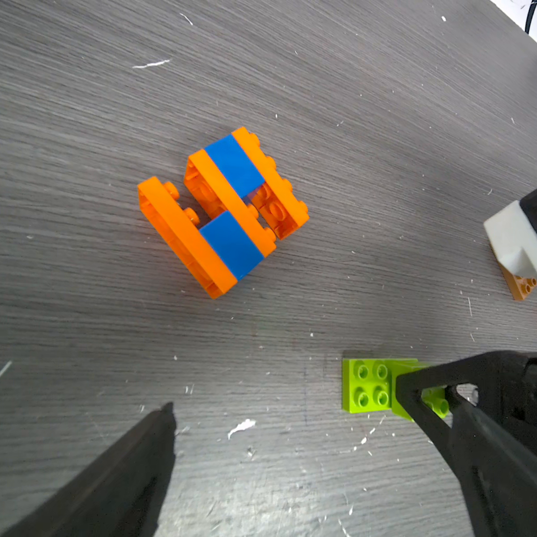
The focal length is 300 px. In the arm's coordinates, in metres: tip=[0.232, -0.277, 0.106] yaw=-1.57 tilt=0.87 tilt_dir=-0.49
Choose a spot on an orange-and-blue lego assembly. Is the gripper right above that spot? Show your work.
Orange-and-blue lego assembly: at (233, 181)
Where the gripper would land: (228, 392)
Error right in the image: about -0.013 m
Error up in the image: about 0.107 m
Image right, in the arm's axes = (cos(yaw), sin(yaw)) = (cos(-1.57), sin(-1.57)) = (0.001, -1.000)
Image up, in the arm's axes = (-sin(yaw), cos(yaw)) = (1.000, 0.001)
Move = error right * image right + error up * image up = -0.013 * (0.001, -1.000) + 0.107 * (1.000, 0.001) = (0.107, 0.013) m
New position = tip + move = (0.232, -0.277) + (0.107, 0.013) = (0.339, -0.264) m
Length of the move = sqrt(0.107^2 + 0.013^2) = 0.108 m
Lined up (within 0.02 m)? 0.108 >= 0.02, so no
